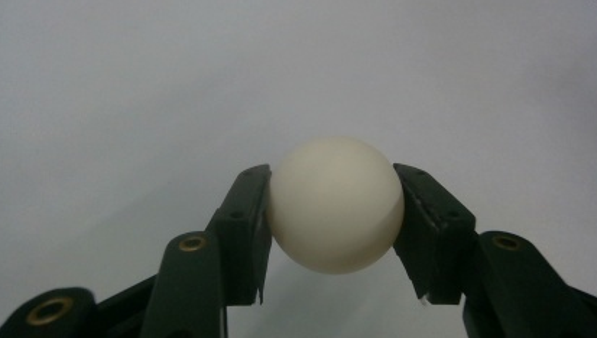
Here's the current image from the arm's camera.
**The cream-white ball @ [334, 205] and the point at [574, 29]: which is further from the camera? Use a full sentence.**
Between the cream-white ball @ [334, 205] and the point at [574, 29], the more distant from the lens is the point at [574, 29].

**Relative to the point at [356, 163], how far back does the point at [435, 162] sit? Roughly is fine. Use a full sentence.**
The difference in camera distance, the point at [435, 162] minus the point at [356, 163], is 0.13 m.

**How far would I have to move to get from the cream-white ball @ [334, 205] to the point at [570, 130] in a straight line? Roughly is fine. Use a full sentence.**
The distance separating the cream-white ball @ [334, 205] and the point at [570, 130] is roughly 0.27 m.

**So how far away from us is the point at [354, 101] in this picture? Roughly is fine. Use a full sentence.**
Seen from the camera, the point at [354, 101] lies at a depth of 0.22 m.

**Find which of the point at [133, 25] and the point at [44, 309] lies farther from the camera. Use a full sentence.**
As for the point at [133, 25] and the point at [44, 309], the farther away is the point at [133, 25].

**Along the viewing direction, how far away is the point at [570, 130]? Roughly is fine. Use a full sentence.**
The point at [570, 130] sits 0.24 m from the camera.

**What distance separates the point at [356, 163] from the point at [133, 25]? Roughly is fine. Use a full sentence.**
In the real scene, the point at [356, 163] and the point at [133, 25] are separated by 0.22 m, point to point.

**Tell me how far it is between the point at [44, 309] and the point at [435, 162]. Roughly is fine. Use a full sentence.**
Going straight from the point at [44, 309] to the point at [435, 162] covers 0.20 m.

